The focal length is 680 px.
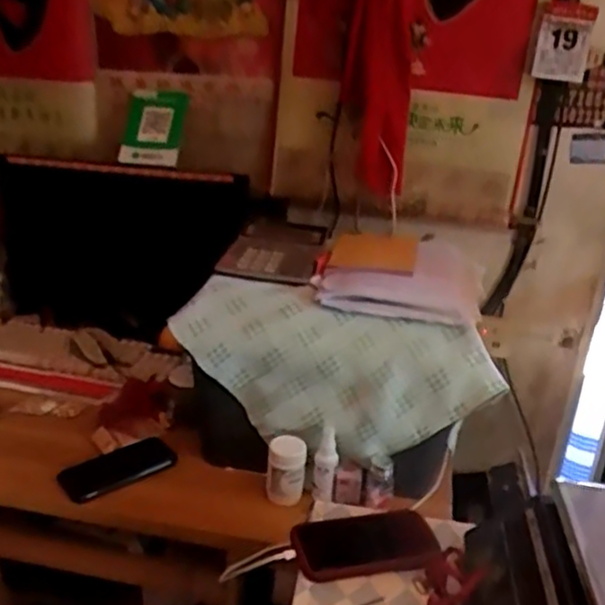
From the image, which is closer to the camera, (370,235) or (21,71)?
(370,235)

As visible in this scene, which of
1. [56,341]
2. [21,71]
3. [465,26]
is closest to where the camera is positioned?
[465,26]

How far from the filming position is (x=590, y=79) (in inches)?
46.04

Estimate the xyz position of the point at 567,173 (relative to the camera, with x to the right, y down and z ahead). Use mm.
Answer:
(490, -238, 1248)

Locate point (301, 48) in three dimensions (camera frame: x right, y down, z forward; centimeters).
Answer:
(-0.2, -46.0, 122.3)

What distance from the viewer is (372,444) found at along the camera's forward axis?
3.151 ft

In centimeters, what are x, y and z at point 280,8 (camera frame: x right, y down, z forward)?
(-4.0, -54.3, 124.4)

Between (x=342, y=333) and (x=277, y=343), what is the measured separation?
0.310 ft

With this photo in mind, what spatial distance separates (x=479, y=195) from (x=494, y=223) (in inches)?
2.58

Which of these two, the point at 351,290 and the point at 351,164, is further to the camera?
the point at 351,164

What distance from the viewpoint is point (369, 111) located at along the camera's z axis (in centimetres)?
123.2

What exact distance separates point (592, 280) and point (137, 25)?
1.095 meters

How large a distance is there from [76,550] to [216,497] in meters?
0.264

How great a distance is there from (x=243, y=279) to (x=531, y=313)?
63.4 cm

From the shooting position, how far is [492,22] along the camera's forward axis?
45.47 inches

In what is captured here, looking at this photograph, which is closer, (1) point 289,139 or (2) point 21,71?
(1) point 289,139

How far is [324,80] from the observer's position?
1.279 meters

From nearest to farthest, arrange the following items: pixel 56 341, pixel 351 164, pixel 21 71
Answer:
pixel 351 164 < pixel 56 341 < pixel 21 71

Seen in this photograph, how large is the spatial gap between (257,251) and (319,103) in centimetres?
34.7

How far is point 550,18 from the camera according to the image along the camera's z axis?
113.5 cm

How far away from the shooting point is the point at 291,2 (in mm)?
1188

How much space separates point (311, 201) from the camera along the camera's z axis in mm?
1397

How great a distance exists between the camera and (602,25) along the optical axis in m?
1.120
